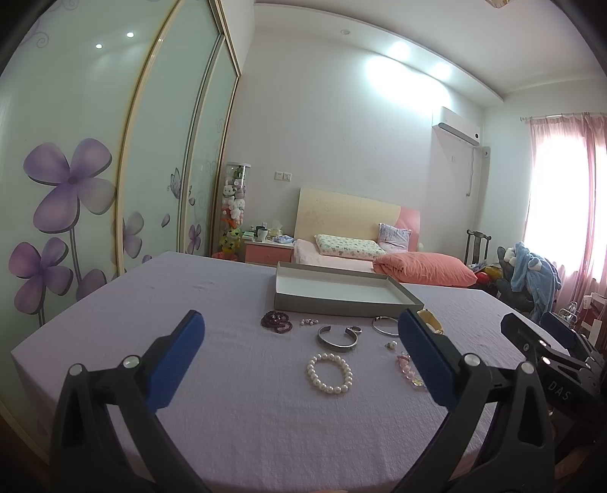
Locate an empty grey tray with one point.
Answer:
(406,300)

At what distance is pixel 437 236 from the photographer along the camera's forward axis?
8.971 ft

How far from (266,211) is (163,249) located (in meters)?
1.310

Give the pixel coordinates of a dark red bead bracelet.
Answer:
(277,321)

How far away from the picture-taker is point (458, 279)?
1389 millimetres

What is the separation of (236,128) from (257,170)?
0.539m

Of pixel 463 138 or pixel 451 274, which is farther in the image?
pixel 463 138

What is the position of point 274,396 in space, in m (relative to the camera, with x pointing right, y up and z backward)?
(-0.032, -0.167, -0.223)

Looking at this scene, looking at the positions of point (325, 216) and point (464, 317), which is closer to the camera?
point (464, 317)

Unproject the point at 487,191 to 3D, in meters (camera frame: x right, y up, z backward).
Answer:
(2.651, 0.809, -2.489)

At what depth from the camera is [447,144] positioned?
8.138ft

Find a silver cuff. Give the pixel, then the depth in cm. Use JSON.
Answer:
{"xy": [338, 338], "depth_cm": 36.4}

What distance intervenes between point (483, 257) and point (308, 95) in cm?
295.8

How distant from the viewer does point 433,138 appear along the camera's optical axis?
2449mm

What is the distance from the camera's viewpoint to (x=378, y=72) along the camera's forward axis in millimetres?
2191

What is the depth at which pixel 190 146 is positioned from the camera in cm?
140.5

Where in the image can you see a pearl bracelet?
(329, 374)

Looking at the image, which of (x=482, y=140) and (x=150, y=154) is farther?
(x=482, y=140)

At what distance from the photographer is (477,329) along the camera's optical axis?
0.419m

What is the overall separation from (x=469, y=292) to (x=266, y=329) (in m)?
0.757

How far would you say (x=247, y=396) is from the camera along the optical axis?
21.4cm
